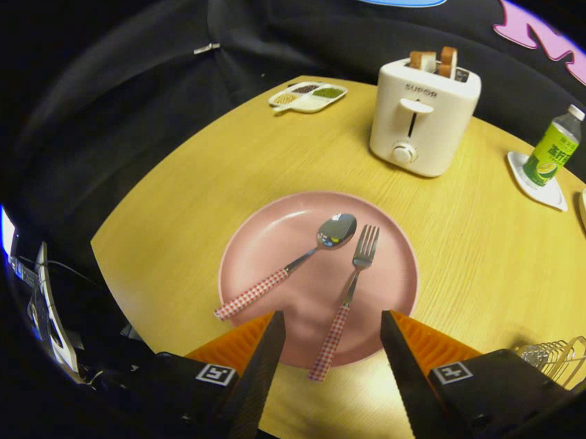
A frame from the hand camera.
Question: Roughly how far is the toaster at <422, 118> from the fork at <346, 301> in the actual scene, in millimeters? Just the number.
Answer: 253

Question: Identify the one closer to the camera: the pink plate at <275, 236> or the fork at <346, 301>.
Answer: fork

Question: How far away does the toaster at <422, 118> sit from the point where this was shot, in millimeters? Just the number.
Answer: 214

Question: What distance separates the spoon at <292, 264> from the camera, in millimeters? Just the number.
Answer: 239

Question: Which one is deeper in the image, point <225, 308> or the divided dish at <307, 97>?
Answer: divided dish at <307, 97>

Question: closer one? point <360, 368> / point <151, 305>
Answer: point <360, 368>

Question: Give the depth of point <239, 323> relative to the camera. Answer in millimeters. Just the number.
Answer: 204

